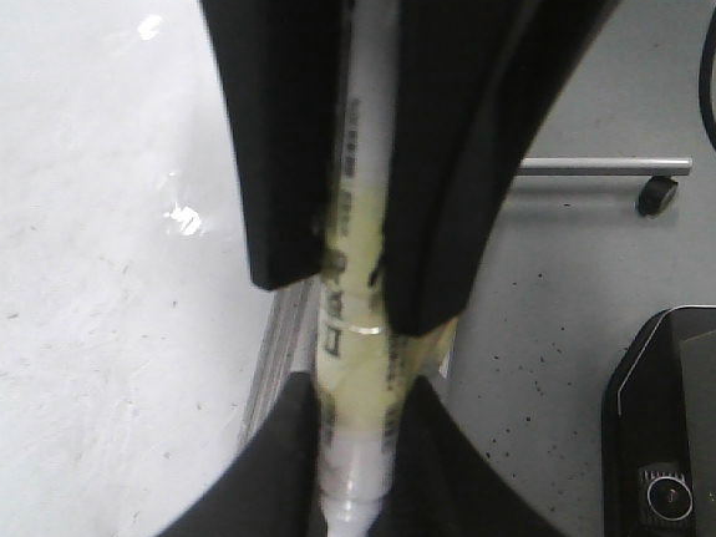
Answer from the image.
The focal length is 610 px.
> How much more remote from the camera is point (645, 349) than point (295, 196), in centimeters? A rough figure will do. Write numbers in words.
eighty-three centimetres
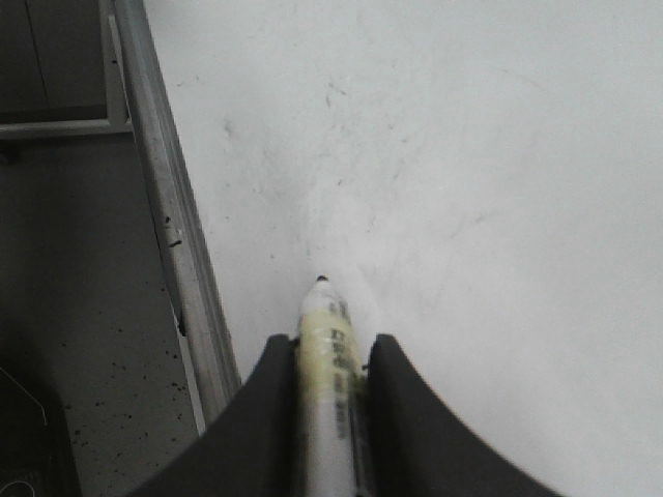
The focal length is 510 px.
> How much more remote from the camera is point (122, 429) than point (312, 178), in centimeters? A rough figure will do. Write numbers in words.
seventy-six centimetres
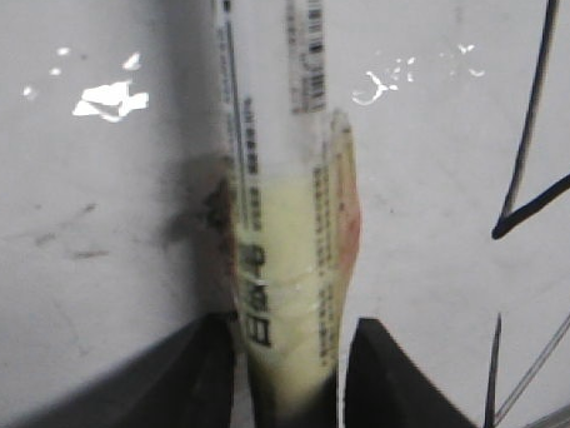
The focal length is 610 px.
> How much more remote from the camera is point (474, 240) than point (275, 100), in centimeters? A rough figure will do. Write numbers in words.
seven centimetres
